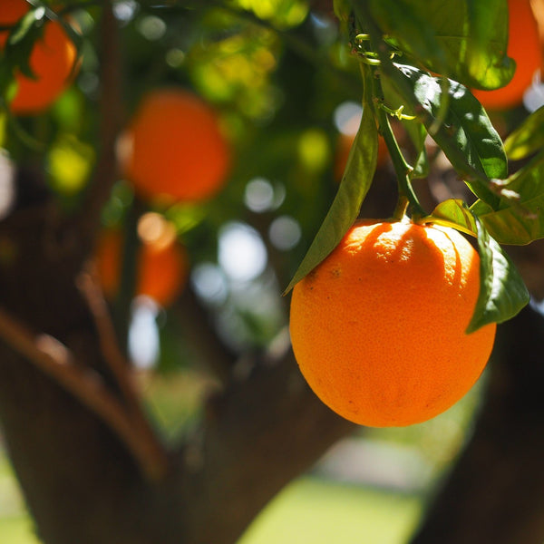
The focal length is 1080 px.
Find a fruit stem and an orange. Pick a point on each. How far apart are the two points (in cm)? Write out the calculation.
Fruit stem: pixel (396, 158), depth ≈ 36.9 cm
Orange: pixel (392, 323), depth ≈ 35.9 cm
Gap in the image plane ≈ 5.6 cm
Depth gap = 36.9 - 35.9 = 1.0 cm
Distance = sqrt(gap in the image plane^2 + depth gap^2) = sqrt(5.6^2 + 1.0^2) = 5.7 cm
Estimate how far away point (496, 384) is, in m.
0.802
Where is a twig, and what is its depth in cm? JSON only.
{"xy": [117, 359], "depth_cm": 70.5}
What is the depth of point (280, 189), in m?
0.861
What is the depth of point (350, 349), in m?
0.362
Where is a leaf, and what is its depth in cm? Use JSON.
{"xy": [344, 198], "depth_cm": 35.9}
